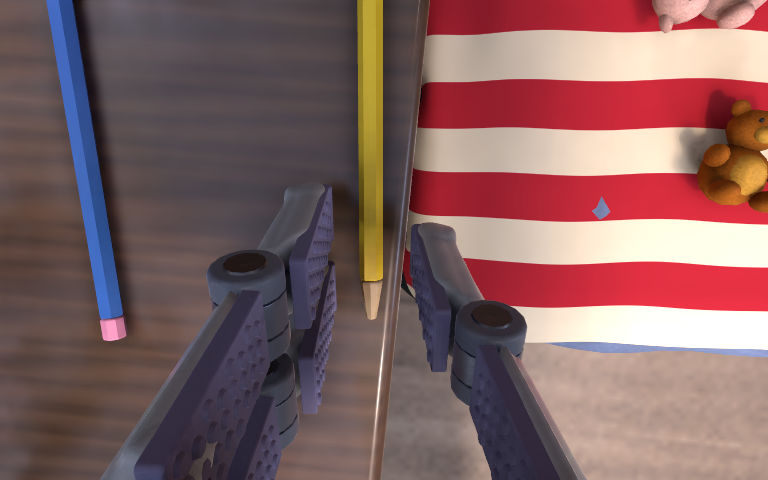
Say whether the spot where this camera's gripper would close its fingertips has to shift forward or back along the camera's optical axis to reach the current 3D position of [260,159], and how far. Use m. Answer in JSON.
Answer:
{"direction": "forward", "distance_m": 0.026}

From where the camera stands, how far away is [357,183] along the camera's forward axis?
157 millimetres

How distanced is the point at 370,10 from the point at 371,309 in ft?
0.314

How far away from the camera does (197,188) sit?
16.0cm

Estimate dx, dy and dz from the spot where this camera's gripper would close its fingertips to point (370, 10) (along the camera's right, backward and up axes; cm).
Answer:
(-0.1, -1.0, 8.2)

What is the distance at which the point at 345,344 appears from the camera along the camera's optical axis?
0.166 metres

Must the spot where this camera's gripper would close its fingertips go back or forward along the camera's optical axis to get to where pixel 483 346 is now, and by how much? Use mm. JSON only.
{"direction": "back", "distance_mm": 41}

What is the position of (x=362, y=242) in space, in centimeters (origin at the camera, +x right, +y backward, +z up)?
(-0.7, -15.4, -0.1)

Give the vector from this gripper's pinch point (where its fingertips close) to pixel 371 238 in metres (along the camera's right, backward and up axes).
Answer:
(-0.001, -0.020, 0.011)

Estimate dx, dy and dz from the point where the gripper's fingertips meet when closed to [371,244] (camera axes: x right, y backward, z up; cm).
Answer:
(-0.1, -2.1, 0.9)

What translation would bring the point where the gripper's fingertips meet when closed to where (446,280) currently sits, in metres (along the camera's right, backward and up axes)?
(0.018, 0.020, 0.001)

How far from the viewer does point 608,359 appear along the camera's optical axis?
0.633 m

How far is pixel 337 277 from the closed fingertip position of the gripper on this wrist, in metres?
0.033

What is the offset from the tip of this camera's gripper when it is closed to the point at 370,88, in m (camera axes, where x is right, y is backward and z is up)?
(-0.001, -0.014, 0.059)

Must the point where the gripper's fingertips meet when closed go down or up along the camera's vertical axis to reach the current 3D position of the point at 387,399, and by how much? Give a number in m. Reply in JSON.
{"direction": "down", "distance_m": 0.048}

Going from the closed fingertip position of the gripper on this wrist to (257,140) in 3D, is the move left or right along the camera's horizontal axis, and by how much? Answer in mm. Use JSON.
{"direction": "left", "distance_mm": 40}

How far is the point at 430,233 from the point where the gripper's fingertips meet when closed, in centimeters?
2.1

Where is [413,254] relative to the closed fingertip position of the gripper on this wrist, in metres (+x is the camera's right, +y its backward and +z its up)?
(0.012, -0.010, 0.006)

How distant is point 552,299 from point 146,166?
428 millimetres
